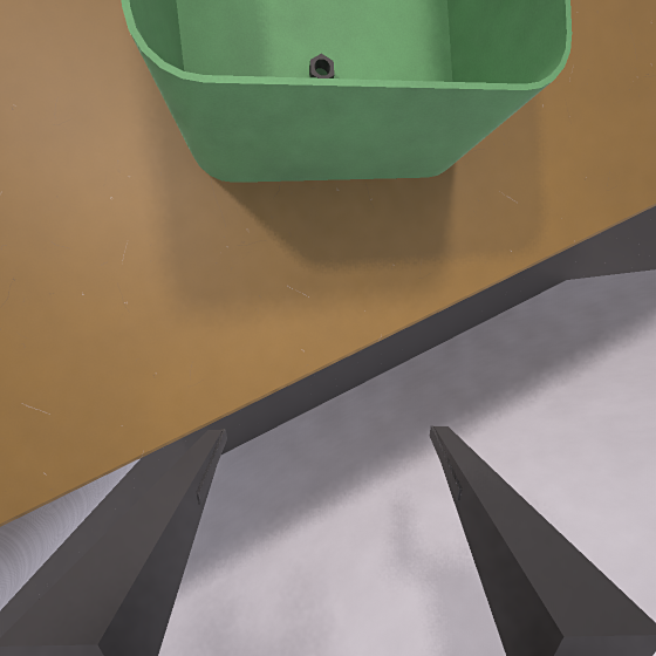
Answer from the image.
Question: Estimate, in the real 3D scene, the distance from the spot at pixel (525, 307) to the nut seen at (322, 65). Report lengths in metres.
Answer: 1.232 metres

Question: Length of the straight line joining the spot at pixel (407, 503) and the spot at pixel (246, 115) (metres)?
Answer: 0.547 metres

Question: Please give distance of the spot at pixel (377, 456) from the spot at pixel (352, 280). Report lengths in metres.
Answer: 0.564 metres

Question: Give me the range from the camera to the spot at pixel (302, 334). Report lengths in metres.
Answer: 0.189 metres

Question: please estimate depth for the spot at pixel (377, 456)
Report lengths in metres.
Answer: 0.665 metres

